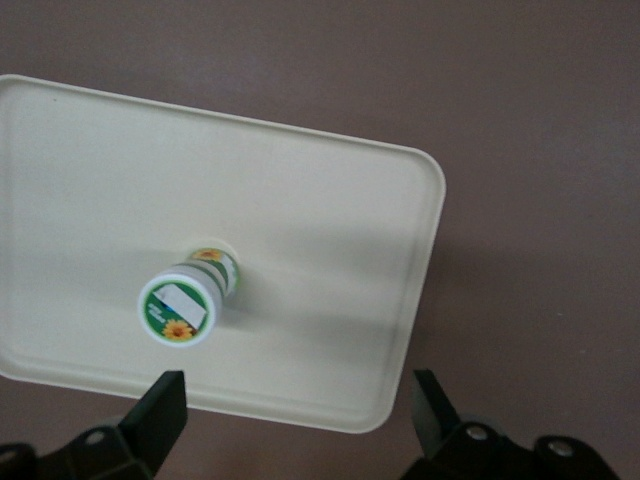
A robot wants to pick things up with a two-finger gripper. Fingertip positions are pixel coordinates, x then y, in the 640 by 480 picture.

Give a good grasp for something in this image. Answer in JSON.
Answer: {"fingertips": [[152, 261], [228, 329]]}

